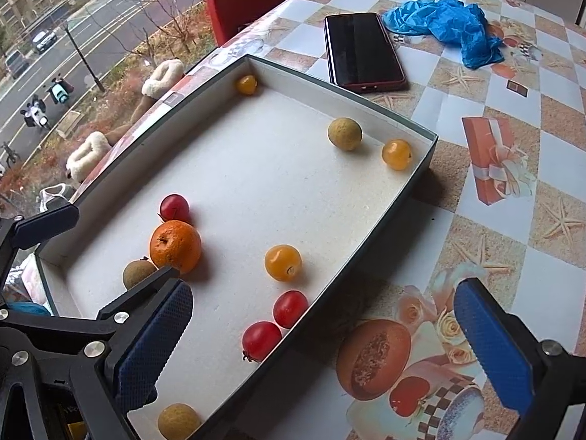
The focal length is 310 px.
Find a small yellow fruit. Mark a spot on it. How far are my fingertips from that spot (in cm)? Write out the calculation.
Where the fingertips would meet: pixel (324, 278), depth ≈ 12.9 cm
Small yellow fruit: pixel (345, 133), depth ≈ 23.6 cm
Ahead = object depth − fingertip depth = 23.6 − 12.9 = 10.7 cm
Right of the fingertips ≈ 1.6 cm
Down from the fingertips ≈ -8.2 cm
Distance = √(ahead² + right² + down²) = √(10.7² + 1.6² + (-8.2)²) = 13.6 cm
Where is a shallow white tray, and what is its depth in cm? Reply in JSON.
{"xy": [257, 169], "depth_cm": 24.6}
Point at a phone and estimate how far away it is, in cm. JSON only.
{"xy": [362, 57], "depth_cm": 31.0}
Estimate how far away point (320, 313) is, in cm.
18.5
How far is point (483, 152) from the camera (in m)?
0.238
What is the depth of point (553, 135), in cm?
24.2
